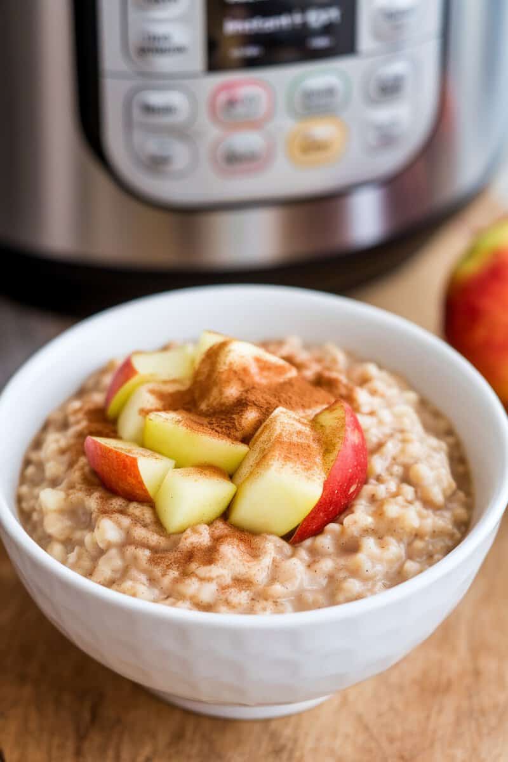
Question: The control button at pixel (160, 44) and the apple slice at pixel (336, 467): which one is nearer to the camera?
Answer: apple slice

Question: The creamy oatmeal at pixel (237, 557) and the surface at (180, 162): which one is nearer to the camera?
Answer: creamy oatmeal at pixel (237, 557)

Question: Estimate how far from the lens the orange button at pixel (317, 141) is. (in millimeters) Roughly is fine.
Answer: 568

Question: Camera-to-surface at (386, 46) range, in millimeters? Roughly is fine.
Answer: 564

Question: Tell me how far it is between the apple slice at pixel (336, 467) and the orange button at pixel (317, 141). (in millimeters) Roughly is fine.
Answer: 173

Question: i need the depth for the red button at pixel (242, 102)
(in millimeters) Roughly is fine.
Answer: 553

